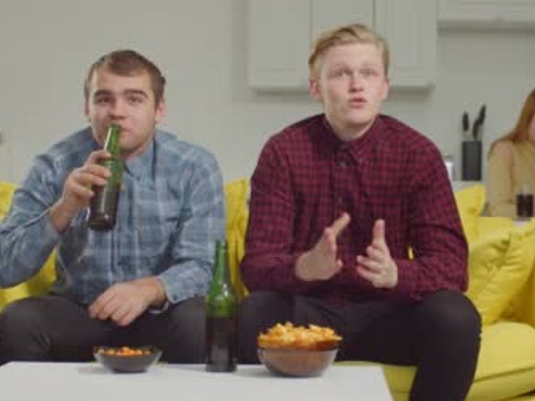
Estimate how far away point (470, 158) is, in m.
5.75
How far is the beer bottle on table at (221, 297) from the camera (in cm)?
213.7
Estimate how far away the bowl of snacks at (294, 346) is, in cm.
199.6
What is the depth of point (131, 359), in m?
2.02
